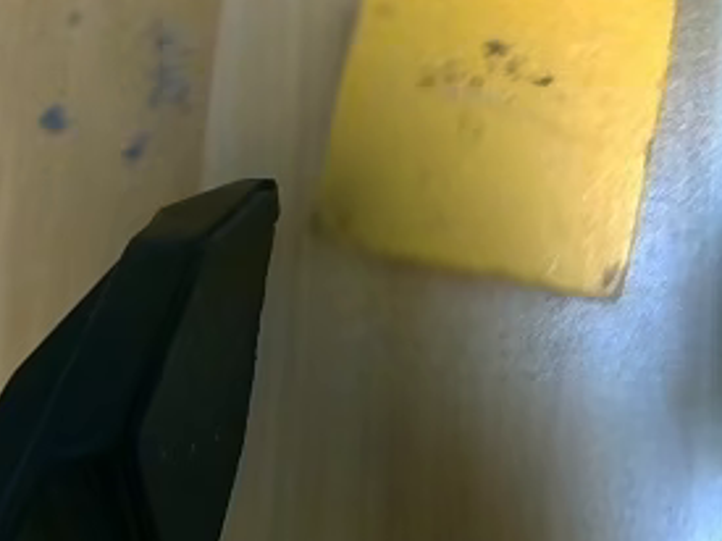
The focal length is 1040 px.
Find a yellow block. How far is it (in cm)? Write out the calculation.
Pixel: (502, 85)
Edges: (342, 82), (648, 143)
Apparent size = √((648 - 342)² + (143 - 82)²) = 312 px
Actual size ≈ 3.9 cm
Distance from the camera = focal length × actual size / apparent size = 1040 × 3.9 / 312 = 13.0 cm
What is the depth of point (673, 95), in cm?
16.7
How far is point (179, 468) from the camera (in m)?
0.09
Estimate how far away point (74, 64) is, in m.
0.17
